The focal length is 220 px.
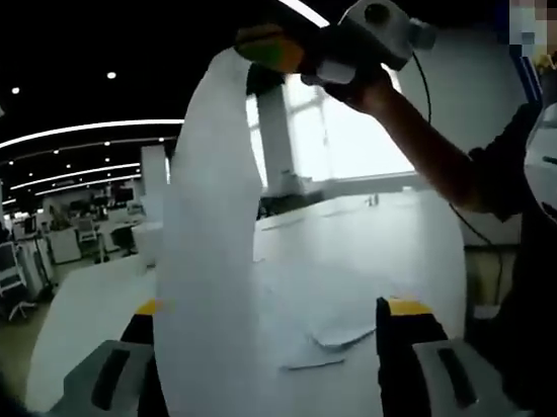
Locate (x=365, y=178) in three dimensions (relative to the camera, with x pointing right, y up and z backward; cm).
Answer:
(106.1, 36.1, -245.3)

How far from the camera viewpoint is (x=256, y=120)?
140.69 inches

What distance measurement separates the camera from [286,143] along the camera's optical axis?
10.510ft

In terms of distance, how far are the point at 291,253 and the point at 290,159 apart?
8.728ft

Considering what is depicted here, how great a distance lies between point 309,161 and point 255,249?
2409 millimetres

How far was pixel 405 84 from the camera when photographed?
1.80 m

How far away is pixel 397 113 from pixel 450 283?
0.35m

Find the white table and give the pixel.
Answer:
(87, 303)

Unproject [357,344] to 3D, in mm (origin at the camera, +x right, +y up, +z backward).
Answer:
(113, -196, -246)

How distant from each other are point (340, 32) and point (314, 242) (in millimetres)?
706

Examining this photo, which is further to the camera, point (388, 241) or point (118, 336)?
point (388, 241)

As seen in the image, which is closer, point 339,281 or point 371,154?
point 339,281

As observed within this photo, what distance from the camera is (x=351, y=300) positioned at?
0.37 meters

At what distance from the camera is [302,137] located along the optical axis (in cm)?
299.7

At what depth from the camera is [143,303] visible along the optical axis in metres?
0.41

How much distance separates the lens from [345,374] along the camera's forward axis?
195mm

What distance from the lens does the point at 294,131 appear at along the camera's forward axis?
307.8 centimetres

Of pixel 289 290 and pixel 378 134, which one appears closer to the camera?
pixel 289 290
